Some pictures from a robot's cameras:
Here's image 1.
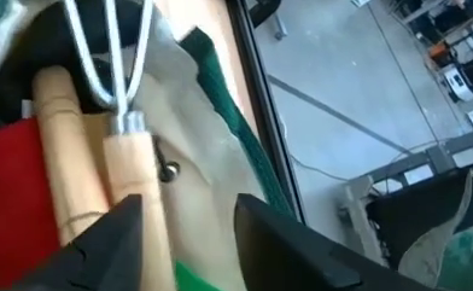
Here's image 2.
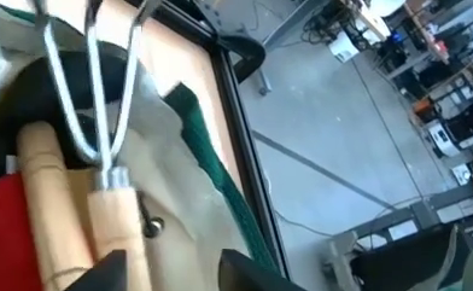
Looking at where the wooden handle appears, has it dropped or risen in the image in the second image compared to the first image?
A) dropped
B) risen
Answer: A) dropped
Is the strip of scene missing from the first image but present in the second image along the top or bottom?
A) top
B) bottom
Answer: A) top
